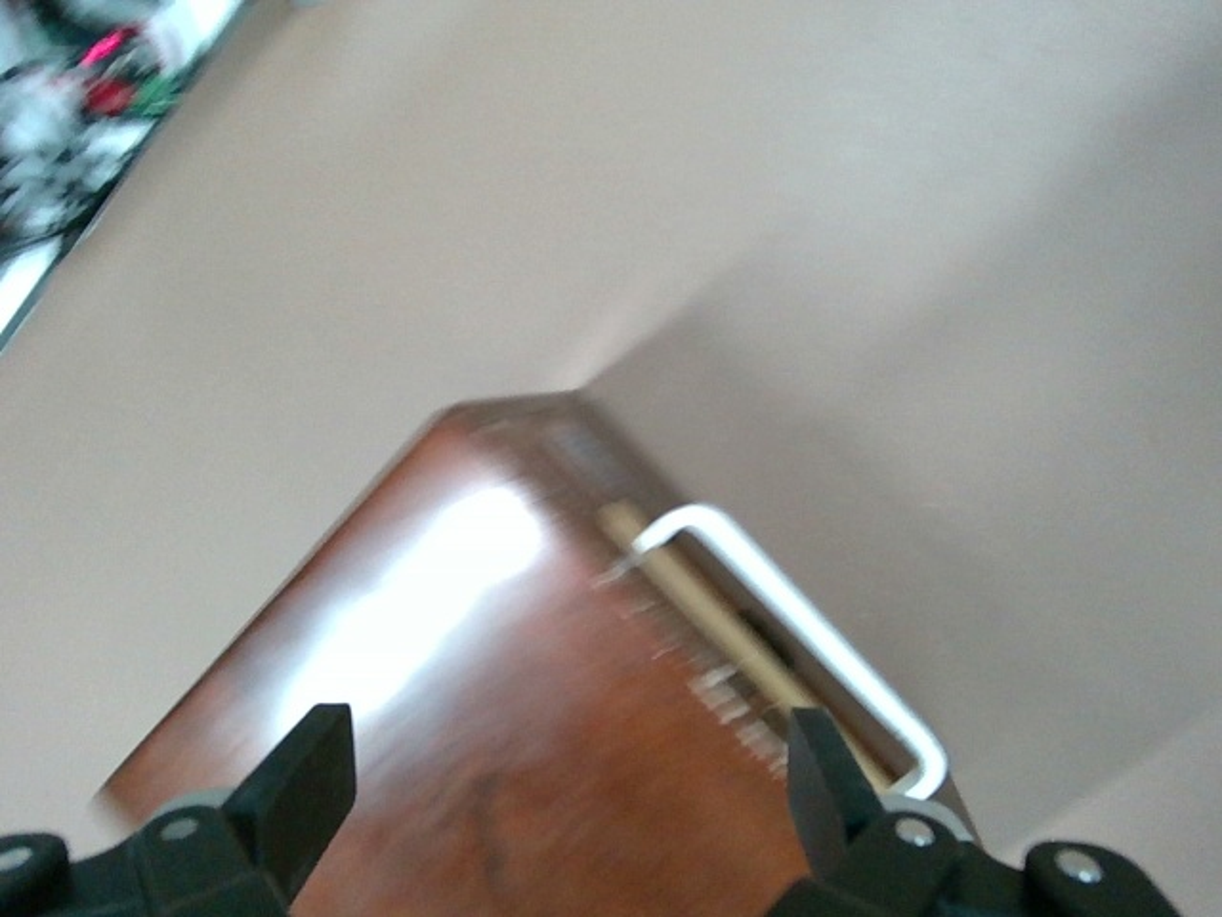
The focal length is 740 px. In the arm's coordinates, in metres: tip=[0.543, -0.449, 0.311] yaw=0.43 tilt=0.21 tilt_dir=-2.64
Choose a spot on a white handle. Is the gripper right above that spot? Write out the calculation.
White handle: pixel (718, 533)
Spot straight below the gripper: (660, 587)
Gap right in the image ≈ 0.021 m
Gap up in the image ≈ 0.017 m
Image right, in the arm's axes = (cos(yaw), sin(yaw)) = (cos(0.43), sin(0.43)) = (0.909, 0.417)
Image up, in the arm's axes = (-sin(yaw), cos(yaw)) = (-0.417, 0.909)
Move = gap right · image right + gap up · image up = 0.021 · (0.909, 0.417) + 0.017 · (-0.417, 0.909) = (0.012, 0.024) m
New position = tip + move = (0.543, -0.449) + (0.012, 0.024) = (0.555, -0.425) m
Distance to move = √(0.012² + 0.024²) = 0.027 m
Lined up (within 0.02 m)? 0.027 ≥ 0.02, so no
